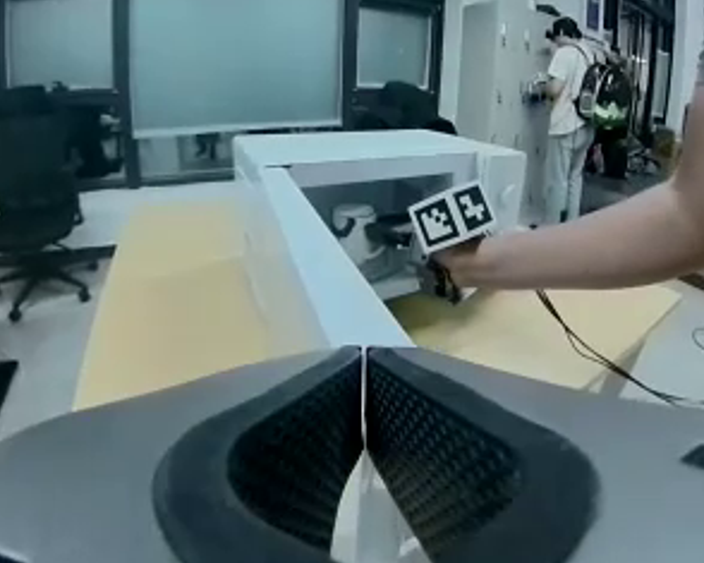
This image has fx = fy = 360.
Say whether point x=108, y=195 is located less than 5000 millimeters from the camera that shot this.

Yes

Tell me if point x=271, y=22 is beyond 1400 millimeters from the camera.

Yes

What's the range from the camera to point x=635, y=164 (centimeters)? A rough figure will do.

370 centimeters

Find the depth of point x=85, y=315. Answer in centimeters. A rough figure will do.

180 centimeters

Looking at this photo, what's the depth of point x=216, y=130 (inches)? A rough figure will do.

99 inches

